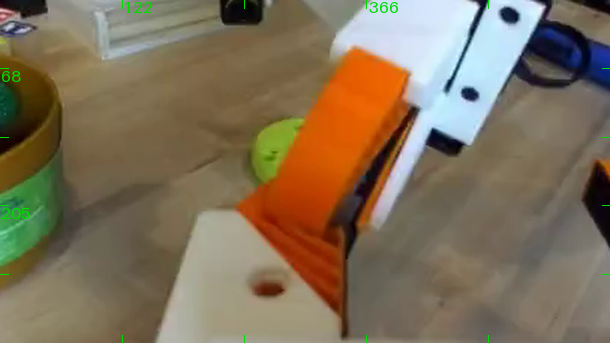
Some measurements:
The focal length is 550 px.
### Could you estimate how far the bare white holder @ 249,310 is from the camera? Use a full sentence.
The picture puts the bare white holder @ 249,310 at a depth of 10.1 cm.

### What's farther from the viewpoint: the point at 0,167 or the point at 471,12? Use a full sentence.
Between the point at 0,167 and the point at 471,12, the greater distance from the camera belongs to the point at 0,167.

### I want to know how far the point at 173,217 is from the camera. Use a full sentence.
The camera sees the point at 173,217 at a depth of 40.7 cm.

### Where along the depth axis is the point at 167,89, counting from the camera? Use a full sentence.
From where the picture was taken, the point at 167,89 is about 54.1 cm away.

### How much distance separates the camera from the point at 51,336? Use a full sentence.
The point at 51,336 has a depth from the camera of 32.5 cm.

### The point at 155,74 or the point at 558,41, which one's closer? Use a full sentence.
Of the point at 558,41 and the point at 155,74, the camera is closer to the point at 155,74.

